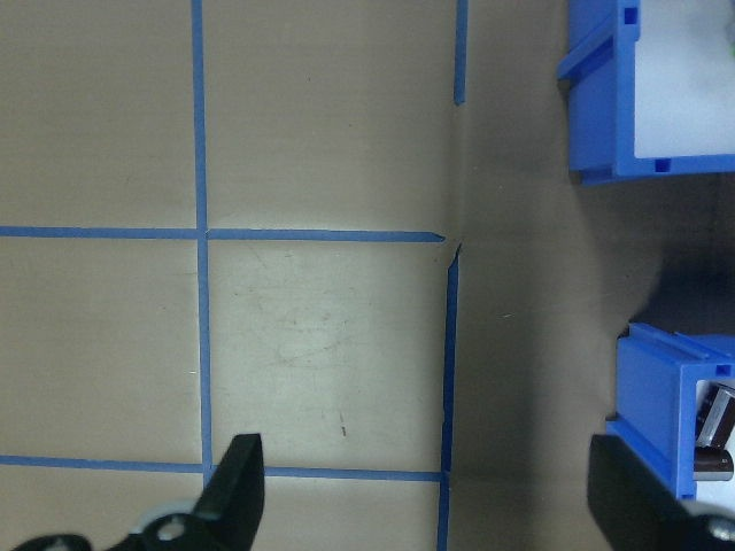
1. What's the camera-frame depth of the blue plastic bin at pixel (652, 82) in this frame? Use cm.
46.8
